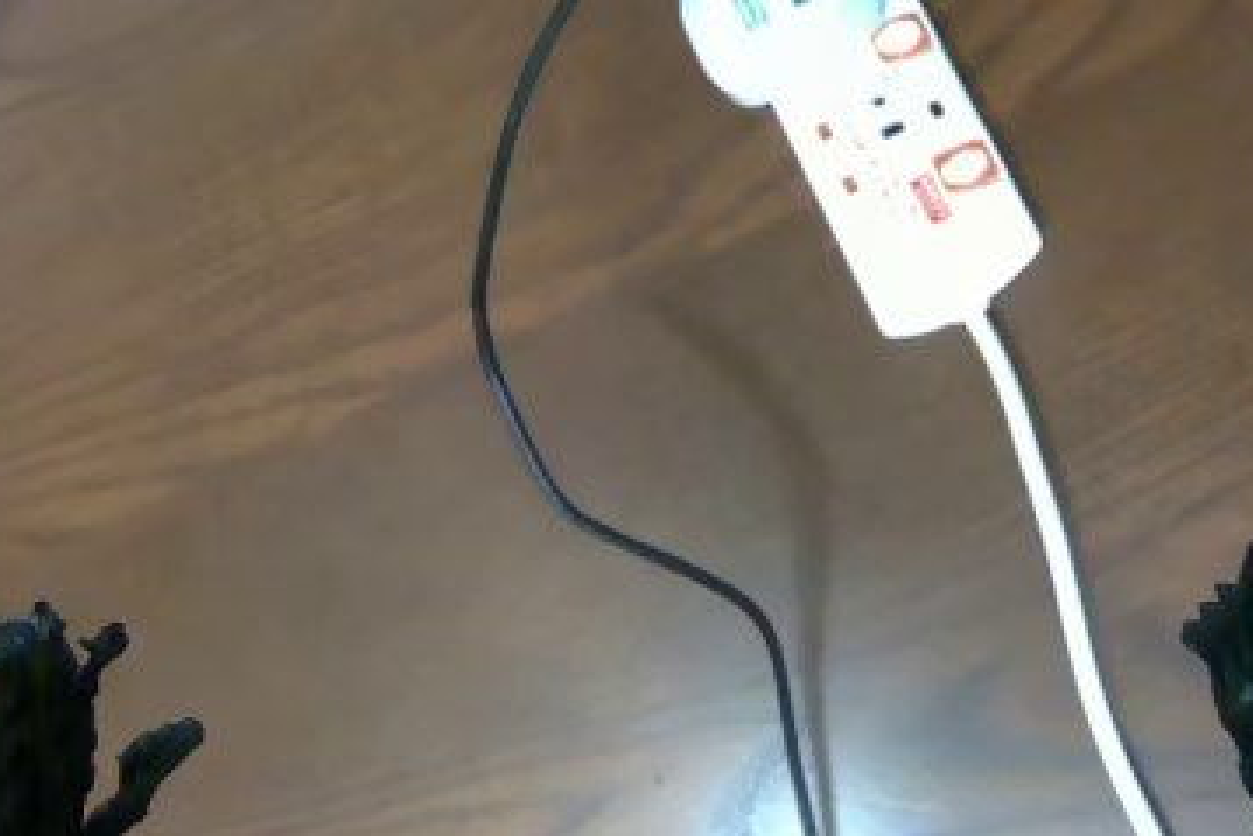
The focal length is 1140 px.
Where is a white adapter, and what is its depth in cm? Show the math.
Location: (813, 36)
Edges: (777, 115), (935, 32)
Apparent size = sqrt((935 - 777)**2 + (115 - 32)**2) = 178 px
Real size ~ 6.6 cm
Distance = focal length * real size / apparent size = 1140 * 6.6 / 178 = 42.3 cm
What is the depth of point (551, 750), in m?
0.454
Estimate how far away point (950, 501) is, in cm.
42.2
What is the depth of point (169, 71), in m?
0.543
